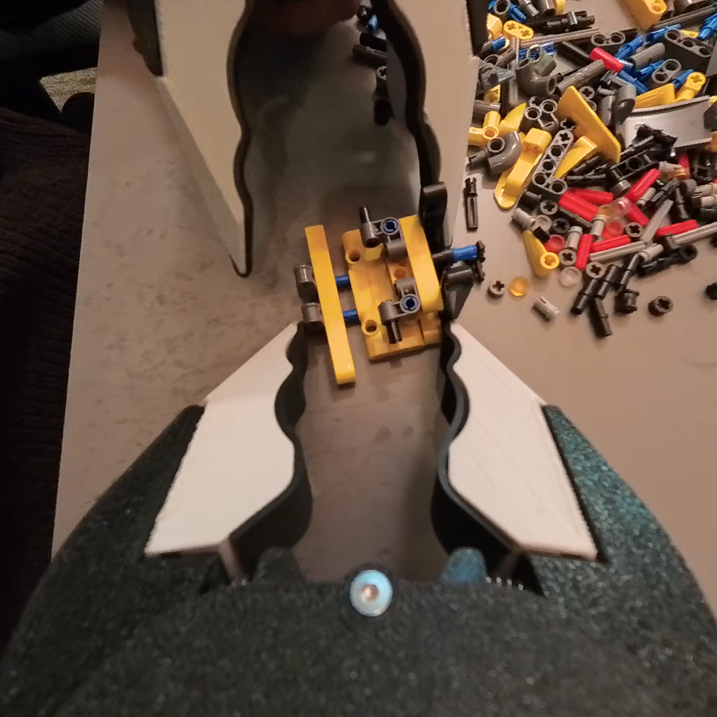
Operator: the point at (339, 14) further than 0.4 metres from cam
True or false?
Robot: false
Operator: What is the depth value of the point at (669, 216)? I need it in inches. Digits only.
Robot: 6.0
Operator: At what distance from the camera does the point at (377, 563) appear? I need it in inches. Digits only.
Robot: 5.4
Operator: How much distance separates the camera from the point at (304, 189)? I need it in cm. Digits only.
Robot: 17.6
